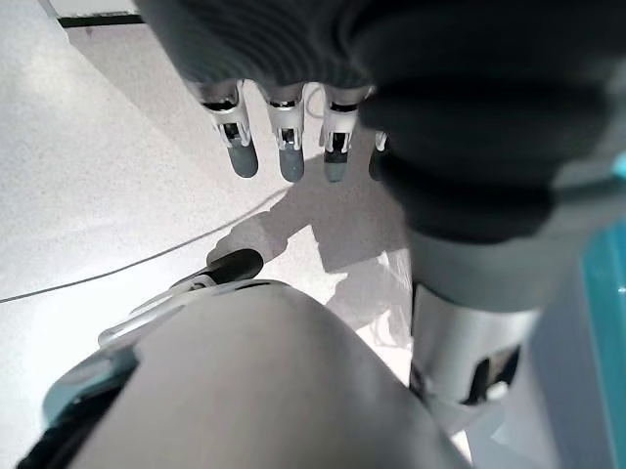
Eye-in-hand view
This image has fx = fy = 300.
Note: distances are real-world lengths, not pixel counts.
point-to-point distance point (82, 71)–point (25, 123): 13.7 cm
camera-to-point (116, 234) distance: 56.5 cm
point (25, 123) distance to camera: 53.3 cm
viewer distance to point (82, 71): 55.8 cm
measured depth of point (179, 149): 59.9 cm
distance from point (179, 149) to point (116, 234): 20.1 cm
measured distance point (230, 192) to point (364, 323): 41.8 cm
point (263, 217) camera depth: 64.0 cm
